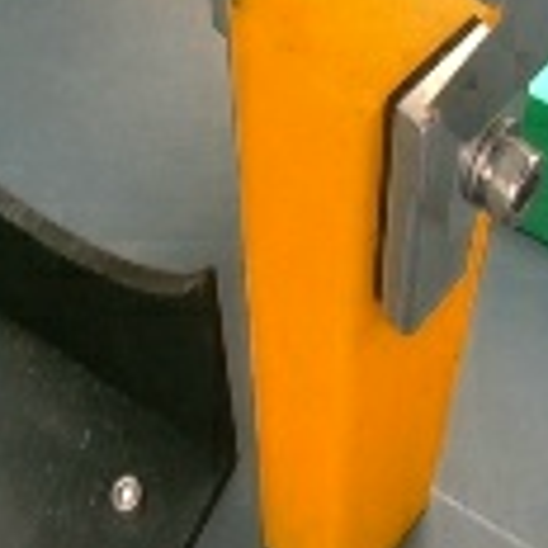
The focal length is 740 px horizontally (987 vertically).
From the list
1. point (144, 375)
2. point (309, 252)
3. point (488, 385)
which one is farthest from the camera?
point (488, 385)

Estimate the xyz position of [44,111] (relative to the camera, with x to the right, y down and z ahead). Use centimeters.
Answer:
(-10.5, -5.6, 35.2)

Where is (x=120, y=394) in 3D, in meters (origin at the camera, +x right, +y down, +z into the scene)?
(-0.054, 0.032, 0.262)

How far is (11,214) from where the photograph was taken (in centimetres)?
23.7

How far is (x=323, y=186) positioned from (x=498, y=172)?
0.106ft

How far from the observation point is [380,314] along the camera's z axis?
16.2cm

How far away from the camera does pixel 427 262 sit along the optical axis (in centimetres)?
14.0

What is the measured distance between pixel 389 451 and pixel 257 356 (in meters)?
0.043

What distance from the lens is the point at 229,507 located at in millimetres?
246

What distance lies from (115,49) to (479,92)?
27.9 cm

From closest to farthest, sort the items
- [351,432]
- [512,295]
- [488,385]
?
[351,432], [488,385], [512,295]

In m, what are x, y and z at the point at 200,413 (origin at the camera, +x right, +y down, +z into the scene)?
(-0.023, 0.034, 0.237)

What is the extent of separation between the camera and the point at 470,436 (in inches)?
10.01

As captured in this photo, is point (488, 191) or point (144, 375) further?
point (144, 375)

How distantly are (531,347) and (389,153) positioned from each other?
0.163 meters

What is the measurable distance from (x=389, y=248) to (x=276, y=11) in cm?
3.9

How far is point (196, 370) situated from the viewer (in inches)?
8.77

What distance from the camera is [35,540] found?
0.771ft

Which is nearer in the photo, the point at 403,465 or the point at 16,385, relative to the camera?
the point at 403,465

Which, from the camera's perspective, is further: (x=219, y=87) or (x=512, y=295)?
(x=219, y=87)

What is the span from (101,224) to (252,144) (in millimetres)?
174

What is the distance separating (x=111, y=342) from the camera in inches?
9.62

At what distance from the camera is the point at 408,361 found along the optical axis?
0.609ft
